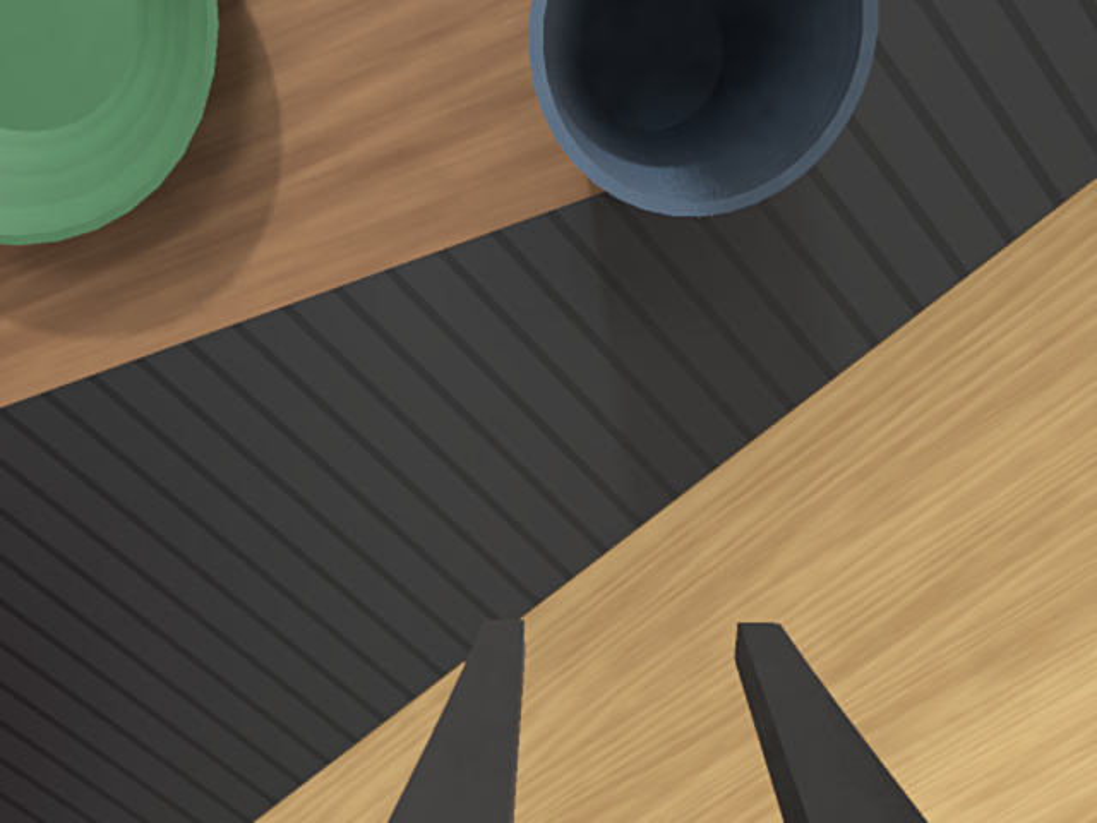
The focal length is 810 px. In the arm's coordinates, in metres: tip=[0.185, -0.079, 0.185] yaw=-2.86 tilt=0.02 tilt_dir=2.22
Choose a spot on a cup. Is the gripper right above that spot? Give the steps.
Cup: at (698, 93)
Going straight down, the gripper lands at: (588, 322)
Error right in the image ≈ 0.033 m
Error up in the image ≈ 0.076 m
Image right, in the arm's axes = (cos(yaw), sin(yaw)) = (cos(-2.86), sin(-2.86)) = (-0.961, -0.278)
Image up, in the arm's axes = (-sin(yaw), cos(yaw)) = (0.278, -0.961)
Move = error right · image right + error up · image up = 0.033 · (-0.961, -0.278) + 0.076 · (0.278, -0.961) = (-0.011, -0.082) m
Goal = tip + move = (0.185, -0.079) + (-0.011, -0.082) = (0.174, -0.161) m
Length of the move = √((-0.011)² + (-0.082)²) = 0.083 m
Lined up (within 0.02 m)? 0.083 ≥ 0.02, so no
